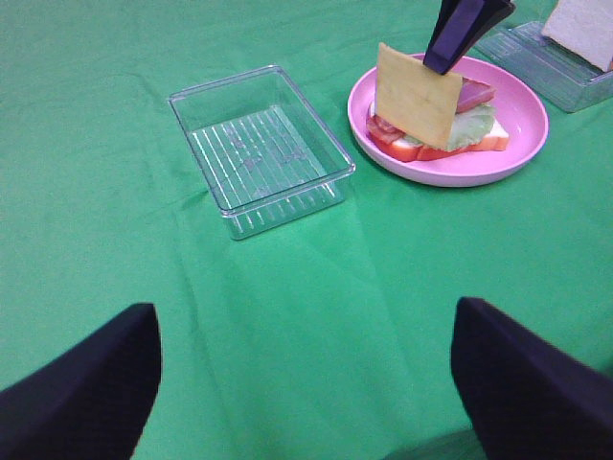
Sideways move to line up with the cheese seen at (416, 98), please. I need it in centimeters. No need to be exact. 11 cm to the right.
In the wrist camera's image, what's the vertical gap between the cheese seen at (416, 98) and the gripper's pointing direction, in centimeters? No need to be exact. 1 cm up.
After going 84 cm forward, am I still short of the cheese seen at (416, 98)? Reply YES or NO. NO.
